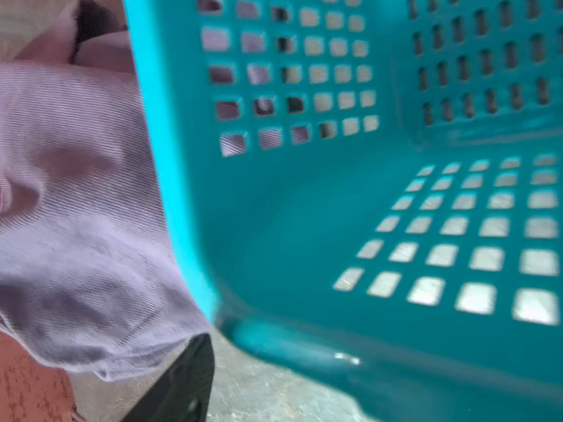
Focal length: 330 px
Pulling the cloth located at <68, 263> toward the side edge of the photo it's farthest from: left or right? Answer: right
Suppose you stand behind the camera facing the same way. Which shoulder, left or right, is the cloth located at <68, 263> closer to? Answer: left
